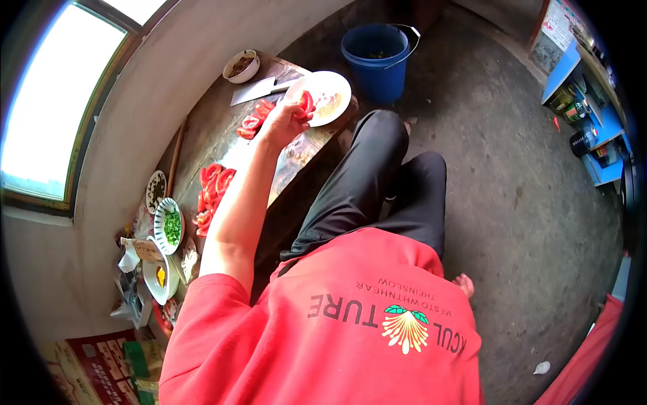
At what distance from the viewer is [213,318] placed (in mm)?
168

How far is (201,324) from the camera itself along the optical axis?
0.15m

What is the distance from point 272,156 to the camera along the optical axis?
1.156 feet

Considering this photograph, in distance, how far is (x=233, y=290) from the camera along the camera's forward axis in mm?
212

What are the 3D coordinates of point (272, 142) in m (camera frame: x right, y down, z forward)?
(-0.085, -0.109, 0.345)

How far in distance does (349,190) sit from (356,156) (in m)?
0.07

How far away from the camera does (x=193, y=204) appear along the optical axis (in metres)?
0.62

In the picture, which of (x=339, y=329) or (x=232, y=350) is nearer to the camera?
(x=232, y=350)

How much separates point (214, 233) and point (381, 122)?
0.35 m

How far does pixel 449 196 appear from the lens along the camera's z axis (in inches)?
35.69

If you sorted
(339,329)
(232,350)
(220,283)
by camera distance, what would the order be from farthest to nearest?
(220,283) → (339,329) → (232,350)

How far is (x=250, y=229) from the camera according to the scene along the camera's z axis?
0.31 metres

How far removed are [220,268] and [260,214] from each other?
0.385 ft

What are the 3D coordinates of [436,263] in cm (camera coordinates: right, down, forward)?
(23.8, 12.2, 36.9)

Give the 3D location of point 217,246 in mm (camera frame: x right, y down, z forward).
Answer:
(-151, 60, 271)

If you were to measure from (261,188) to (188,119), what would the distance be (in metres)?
0.68

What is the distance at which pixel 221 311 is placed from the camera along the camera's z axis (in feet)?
0.60

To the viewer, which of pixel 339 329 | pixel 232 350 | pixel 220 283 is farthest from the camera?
pixel 220 283

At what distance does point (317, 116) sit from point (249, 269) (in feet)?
1.27

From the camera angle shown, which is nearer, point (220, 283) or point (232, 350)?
point (232, 350)

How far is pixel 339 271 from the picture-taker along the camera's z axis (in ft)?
0.72

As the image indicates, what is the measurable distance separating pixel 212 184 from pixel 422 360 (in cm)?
63.1
